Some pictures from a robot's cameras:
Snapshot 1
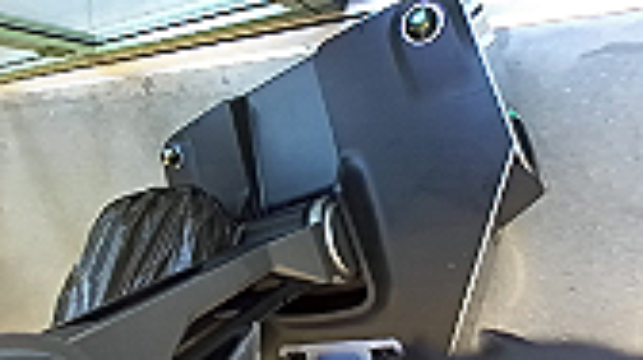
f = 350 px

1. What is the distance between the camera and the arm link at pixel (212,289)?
That's 30.8 cm.
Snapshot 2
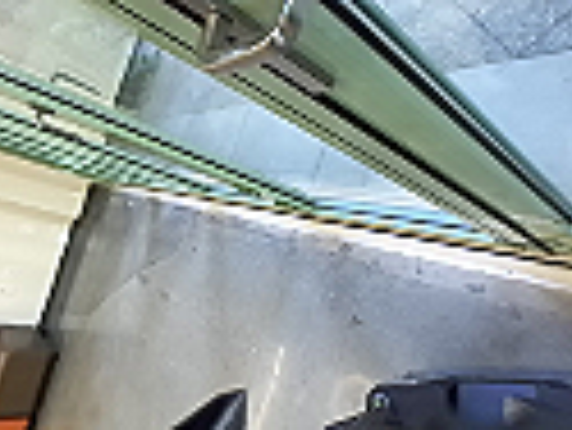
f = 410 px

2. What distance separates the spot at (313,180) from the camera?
The depth is 180.5 cm.
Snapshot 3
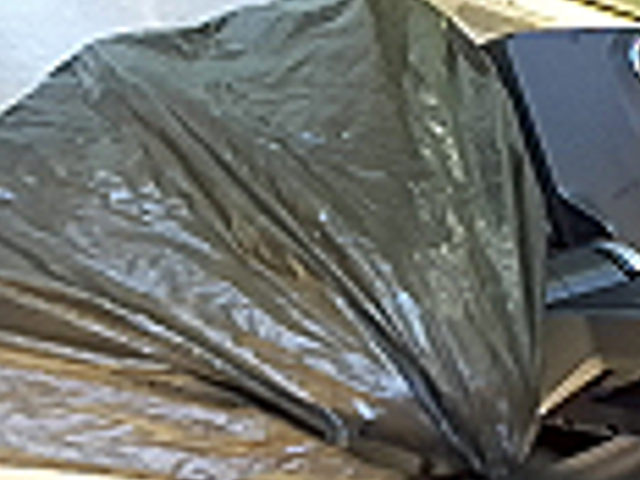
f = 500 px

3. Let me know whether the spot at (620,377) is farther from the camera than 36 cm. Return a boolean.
false
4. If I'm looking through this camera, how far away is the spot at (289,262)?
Around 14.4 cm.
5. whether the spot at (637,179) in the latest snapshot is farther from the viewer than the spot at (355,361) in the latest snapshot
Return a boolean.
true
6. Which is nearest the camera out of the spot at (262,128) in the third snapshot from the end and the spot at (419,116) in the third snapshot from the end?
Going with the spot at (419,116) in the third snapshot from the end.
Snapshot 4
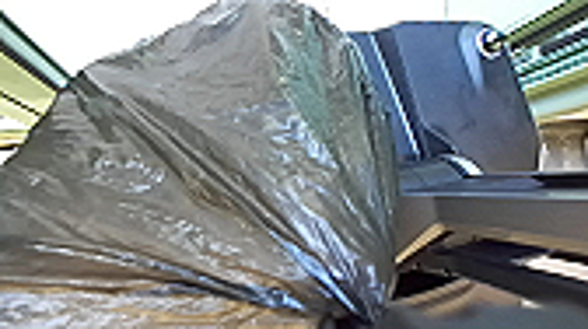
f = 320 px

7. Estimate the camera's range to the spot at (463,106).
54.0 cm.
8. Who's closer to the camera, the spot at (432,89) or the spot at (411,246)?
The spot at (411,246) is nearer the lens.
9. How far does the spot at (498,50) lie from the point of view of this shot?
Roughly 57.3 cm.
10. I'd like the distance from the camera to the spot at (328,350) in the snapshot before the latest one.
I'd say 13.7 cm.
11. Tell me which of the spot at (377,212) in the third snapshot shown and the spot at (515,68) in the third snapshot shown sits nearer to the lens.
The spot at (377,212) in the third snapshot shown is in front.
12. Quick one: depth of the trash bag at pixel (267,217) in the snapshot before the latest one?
It's 14.7 cm away.
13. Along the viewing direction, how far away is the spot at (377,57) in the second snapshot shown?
It's roughly 40.0 cm from the lens.
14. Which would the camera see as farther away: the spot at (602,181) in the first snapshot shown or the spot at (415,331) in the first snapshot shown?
That's the spot at (602,181) in the first snapshot shown.
